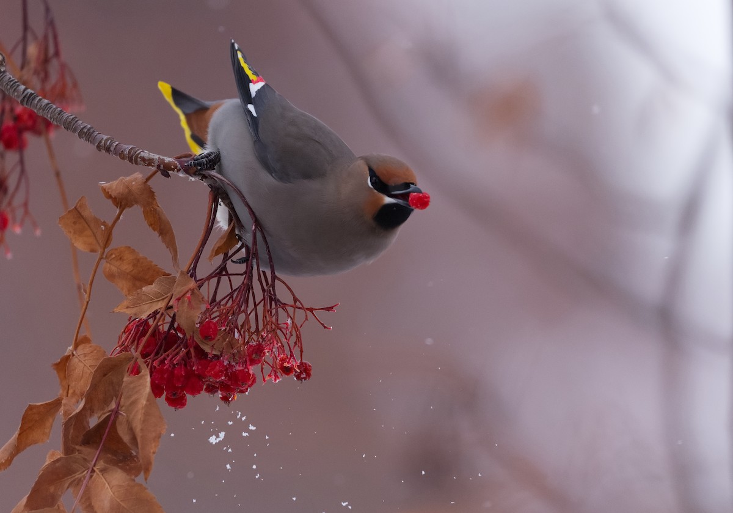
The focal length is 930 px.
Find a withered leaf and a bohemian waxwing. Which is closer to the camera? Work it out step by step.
Withered leaf: at (142, 417), depth ≈ 38.3 cm
Bohemian waxwing: at (299, 177), depth ≈ 49.8 cm
Compare the depths: 38.3 < 49.8
Closer to the camera: withered leaf
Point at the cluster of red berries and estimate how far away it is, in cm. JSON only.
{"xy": [204, 366], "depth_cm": 43.2}
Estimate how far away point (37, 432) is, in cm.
41.8
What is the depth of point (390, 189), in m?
0.472
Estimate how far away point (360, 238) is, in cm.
47.7
